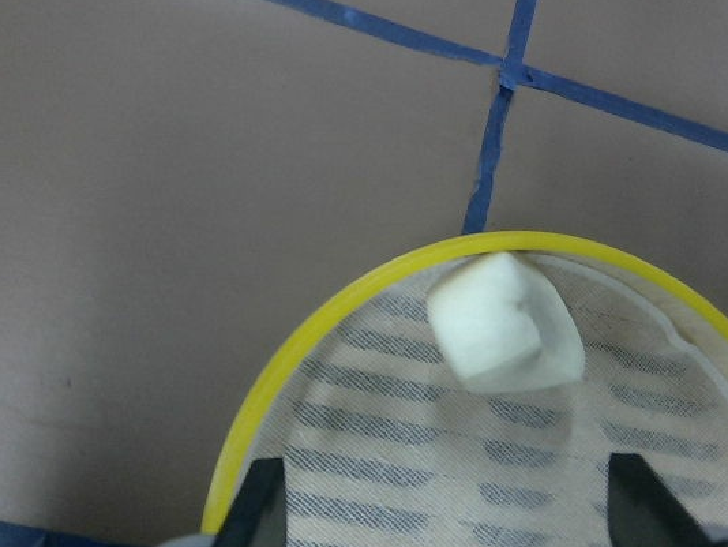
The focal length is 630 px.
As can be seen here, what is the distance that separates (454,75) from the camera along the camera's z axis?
0.291 meters

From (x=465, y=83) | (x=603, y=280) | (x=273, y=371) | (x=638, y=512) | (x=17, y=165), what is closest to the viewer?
(x=638, y=512)

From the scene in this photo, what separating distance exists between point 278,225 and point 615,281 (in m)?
0.139

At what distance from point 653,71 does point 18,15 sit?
11.45 inches

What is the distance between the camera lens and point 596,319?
0.249m

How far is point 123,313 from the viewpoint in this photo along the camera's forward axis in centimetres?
25.9

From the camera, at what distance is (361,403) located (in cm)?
25.0

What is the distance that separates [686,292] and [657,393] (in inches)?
1.89

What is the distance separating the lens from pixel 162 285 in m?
0.262

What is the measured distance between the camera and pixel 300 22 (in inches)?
11.15

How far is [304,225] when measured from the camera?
0.273 m

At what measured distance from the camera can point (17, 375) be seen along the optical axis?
25.1 cm

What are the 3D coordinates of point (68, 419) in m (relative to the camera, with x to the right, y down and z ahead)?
(-0.114, 0.056, 0.252)

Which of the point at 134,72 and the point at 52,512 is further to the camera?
the point at 134,72

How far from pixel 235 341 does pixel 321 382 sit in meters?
0.043

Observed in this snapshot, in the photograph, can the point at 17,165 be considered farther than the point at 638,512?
Yes

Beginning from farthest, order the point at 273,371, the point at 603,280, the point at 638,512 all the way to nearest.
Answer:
the point at 603,280 → the point at 273,371 → the point at 638,512

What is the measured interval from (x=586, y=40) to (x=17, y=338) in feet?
0.938

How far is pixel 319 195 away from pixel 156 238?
70 mm

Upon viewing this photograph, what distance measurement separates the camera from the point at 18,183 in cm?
25.9

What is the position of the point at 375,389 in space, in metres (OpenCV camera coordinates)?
(0.005, 0.046, 0.251)

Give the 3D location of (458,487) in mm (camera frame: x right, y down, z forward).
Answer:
(38, 85, 251)

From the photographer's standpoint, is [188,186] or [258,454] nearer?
[258,454]
